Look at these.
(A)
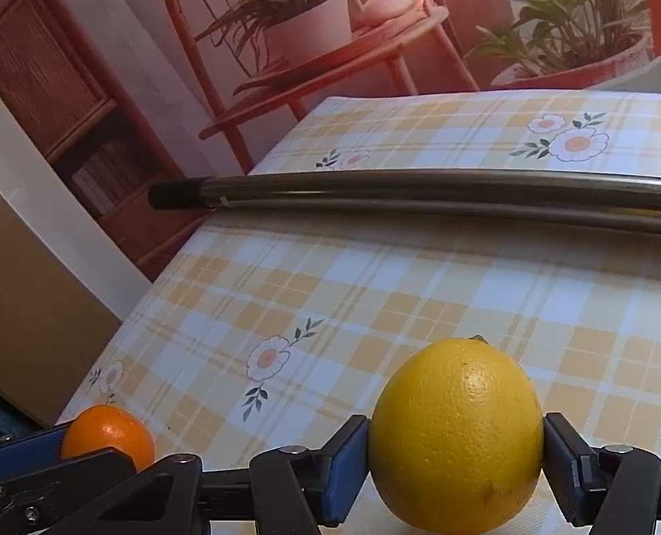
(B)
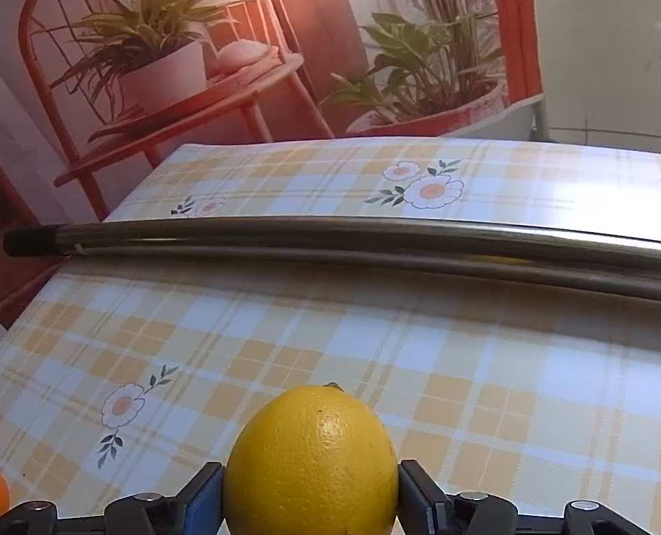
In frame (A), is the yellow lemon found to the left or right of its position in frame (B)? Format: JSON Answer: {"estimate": "right"}
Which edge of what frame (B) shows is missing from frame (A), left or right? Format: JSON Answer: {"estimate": "right"}
